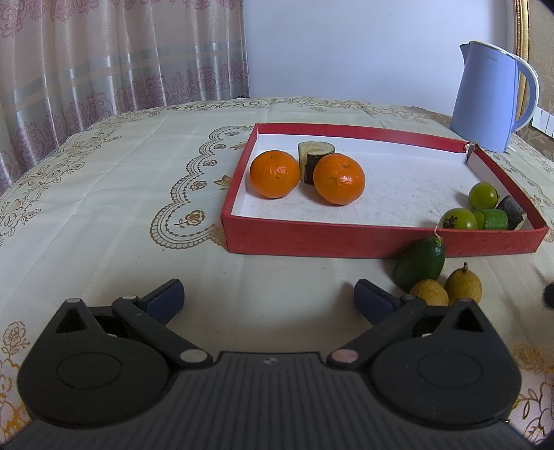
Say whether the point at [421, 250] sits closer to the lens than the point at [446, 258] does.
yes
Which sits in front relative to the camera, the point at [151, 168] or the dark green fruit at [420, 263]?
the dark green fruit at [420, 263]
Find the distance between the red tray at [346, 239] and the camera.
16.1 cm
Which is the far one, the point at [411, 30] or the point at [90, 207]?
the point at [411, 30]
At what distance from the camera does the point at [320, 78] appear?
105.1 cm
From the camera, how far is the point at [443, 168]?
28.5 cm
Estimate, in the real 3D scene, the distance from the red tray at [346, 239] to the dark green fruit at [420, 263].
5.2 cm
